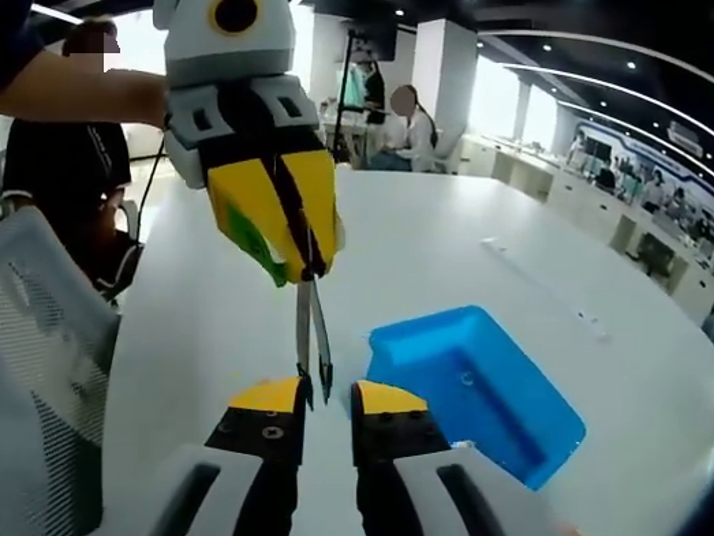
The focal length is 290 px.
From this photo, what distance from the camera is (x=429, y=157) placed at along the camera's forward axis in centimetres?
212.5

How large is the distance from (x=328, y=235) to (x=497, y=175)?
3.270 m

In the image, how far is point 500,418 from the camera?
0.683ft

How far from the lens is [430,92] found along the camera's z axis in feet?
11.169

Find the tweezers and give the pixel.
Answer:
[310, 334]

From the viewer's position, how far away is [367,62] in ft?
5.239

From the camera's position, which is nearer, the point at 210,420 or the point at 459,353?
the point at 210,420

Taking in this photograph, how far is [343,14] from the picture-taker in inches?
118.45

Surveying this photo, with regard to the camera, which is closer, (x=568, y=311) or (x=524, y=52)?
(x=568, y=311)

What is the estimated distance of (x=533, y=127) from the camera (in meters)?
4.195

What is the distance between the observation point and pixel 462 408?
21.7cm

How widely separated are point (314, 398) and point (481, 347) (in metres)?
0.159

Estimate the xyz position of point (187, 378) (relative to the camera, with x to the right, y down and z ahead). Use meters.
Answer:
(-0.139, 0.096, 0.200)

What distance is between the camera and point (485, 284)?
39.3 cm

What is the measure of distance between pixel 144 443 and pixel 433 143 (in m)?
2.388

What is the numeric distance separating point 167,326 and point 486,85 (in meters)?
5.010

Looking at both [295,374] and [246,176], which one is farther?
[295,374]

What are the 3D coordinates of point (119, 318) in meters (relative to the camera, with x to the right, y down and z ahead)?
(-0.256, 0.060, 0.233)
